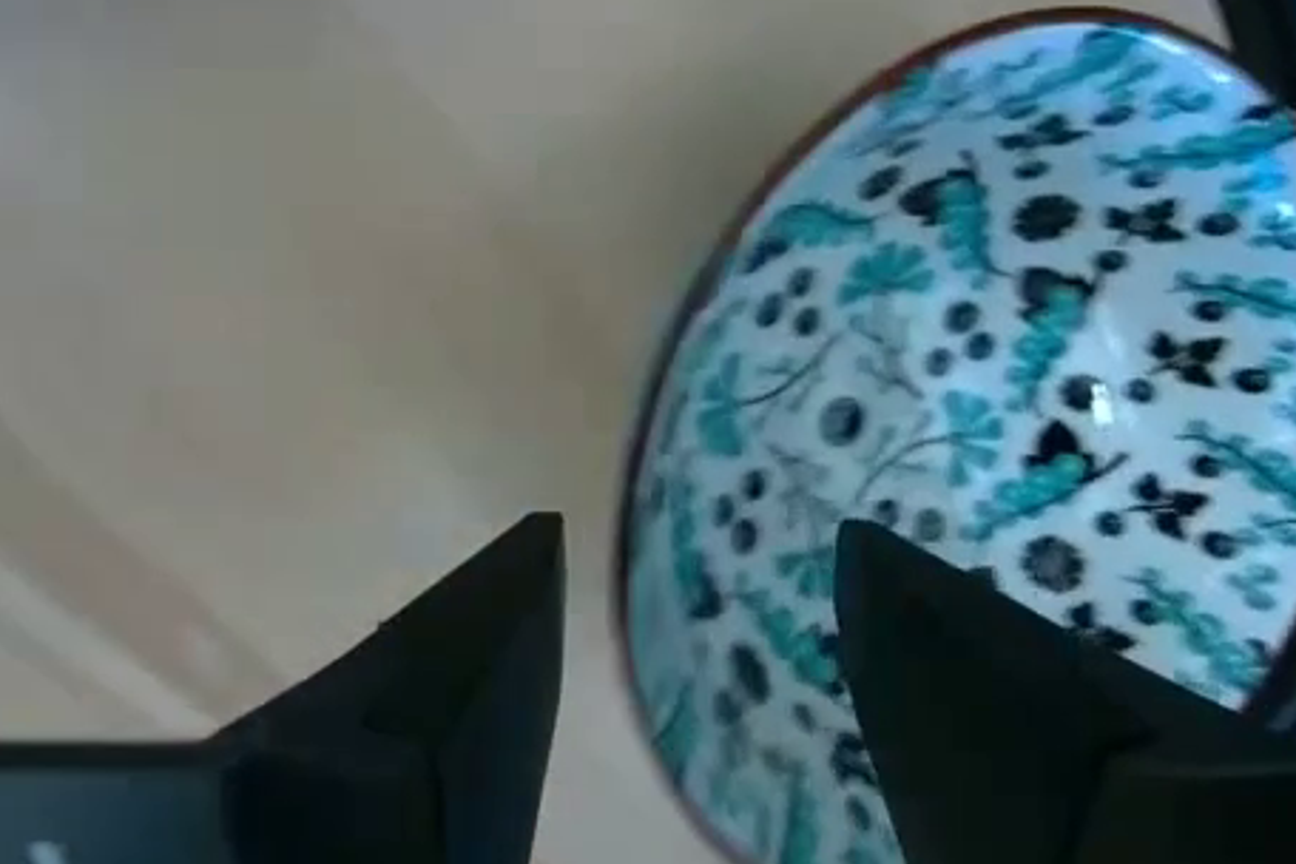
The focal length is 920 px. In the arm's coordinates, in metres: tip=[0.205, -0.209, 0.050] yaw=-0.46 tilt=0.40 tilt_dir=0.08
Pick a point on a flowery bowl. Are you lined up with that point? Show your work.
Flowery bowl: at (1013, 441)
Going straight down, the gripper lands at: (615, 493)
Gap right in the picture ~ 0.076 m
Gap up in the picture ~ 0.004 m
Picture right, in the arm's axes = (cos(yaw), sin(yaw)) = (cos(-0.46), sin(-0.46)) = (0.896, -0.444)
Picture up, in the arm's axes = (-sin(yaw), cos(yaw)) = (0.444, 0.896)
Move = gap right * picture right + gap up * picture up = 0.076 * (0.896, -0.444) + 0.004 * (0.444, 0.896) = (0.070, -0.030) m
Goal = tip + move = (0.205, -0.209) + (0.070, -0.030) = (0.275, -0.239) m
Distance to move = sqrt(0.070**2 + (-0.030)**2) = 0.076 m
Lined up (within 0.02 m)? 0.076 >= 0.02, so no
